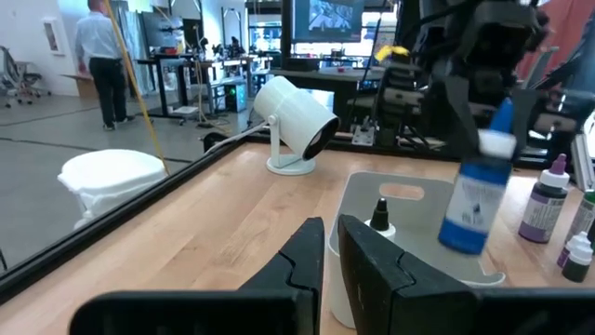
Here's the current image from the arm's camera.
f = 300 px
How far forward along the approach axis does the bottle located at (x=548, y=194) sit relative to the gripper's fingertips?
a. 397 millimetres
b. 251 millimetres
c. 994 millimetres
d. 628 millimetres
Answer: b
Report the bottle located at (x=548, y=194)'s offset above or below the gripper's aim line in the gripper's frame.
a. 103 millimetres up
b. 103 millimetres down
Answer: b
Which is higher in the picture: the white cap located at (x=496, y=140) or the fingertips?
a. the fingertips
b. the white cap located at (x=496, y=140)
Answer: b
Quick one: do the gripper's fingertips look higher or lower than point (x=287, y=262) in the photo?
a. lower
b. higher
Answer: b
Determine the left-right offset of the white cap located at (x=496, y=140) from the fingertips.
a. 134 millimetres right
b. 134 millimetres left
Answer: a
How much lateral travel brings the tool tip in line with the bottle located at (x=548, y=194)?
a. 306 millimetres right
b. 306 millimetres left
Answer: a
